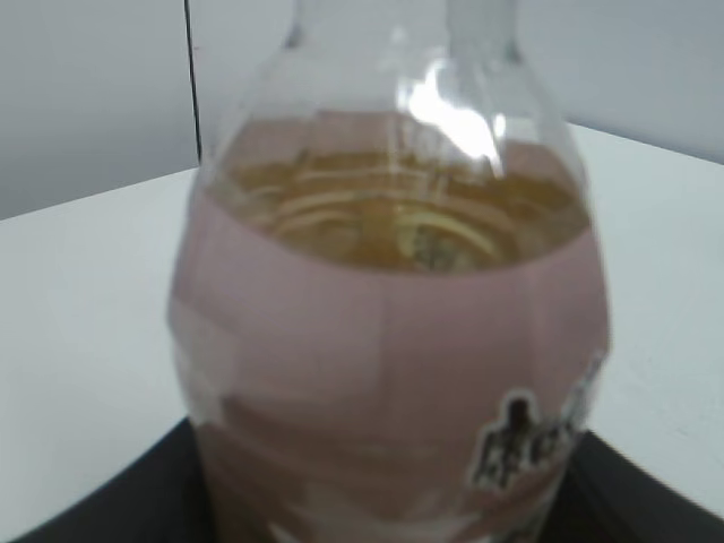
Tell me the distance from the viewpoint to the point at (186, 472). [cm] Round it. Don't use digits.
Eight centimetres
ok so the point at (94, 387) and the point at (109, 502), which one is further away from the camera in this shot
The point at (94, 387)
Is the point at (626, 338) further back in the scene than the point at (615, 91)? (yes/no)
No
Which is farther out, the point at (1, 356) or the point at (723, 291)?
The point at (723, 291)
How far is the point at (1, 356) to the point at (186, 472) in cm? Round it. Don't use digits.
Twenty-three centimetres
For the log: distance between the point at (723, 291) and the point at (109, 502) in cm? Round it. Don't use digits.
Thirty-eight centimetres
